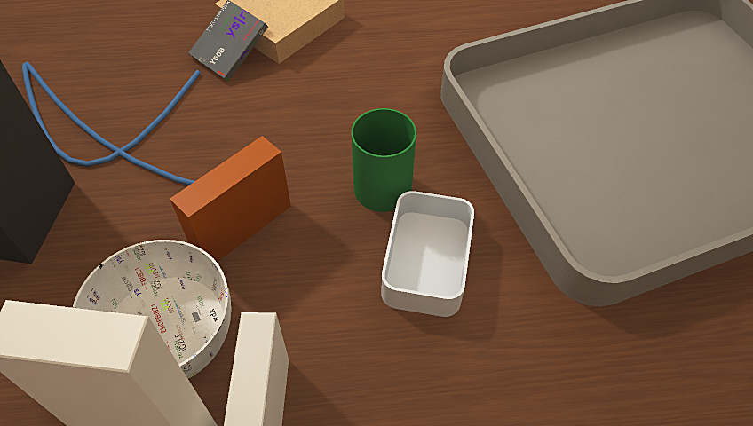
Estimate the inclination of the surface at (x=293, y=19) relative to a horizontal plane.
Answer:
0°
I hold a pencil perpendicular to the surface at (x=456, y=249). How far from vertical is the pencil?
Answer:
0°
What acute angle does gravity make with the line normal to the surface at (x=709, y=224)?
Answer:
0°
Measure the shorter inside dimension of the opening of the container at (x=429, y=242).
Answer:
6.1 cm
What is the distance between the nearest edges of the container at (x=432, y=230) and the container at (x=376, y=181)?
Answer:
0.7 cm
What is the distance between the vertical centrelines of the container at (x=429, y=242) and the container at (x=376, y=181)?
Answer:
8.7 cm
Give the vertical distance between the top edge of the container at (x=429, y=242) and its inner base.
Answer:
2.9 cm
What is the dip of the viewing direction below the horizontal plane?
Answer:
55°
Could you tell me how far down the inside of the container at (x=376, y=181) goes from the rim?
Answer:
7.2 cm
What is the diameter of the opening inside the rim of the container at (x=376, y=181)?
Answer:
5.1 cm
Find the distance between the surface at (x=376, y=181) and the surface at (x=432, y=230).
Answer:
6.8 cm
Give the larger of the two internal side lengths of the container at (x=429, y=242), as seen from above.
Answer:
9.4 cm
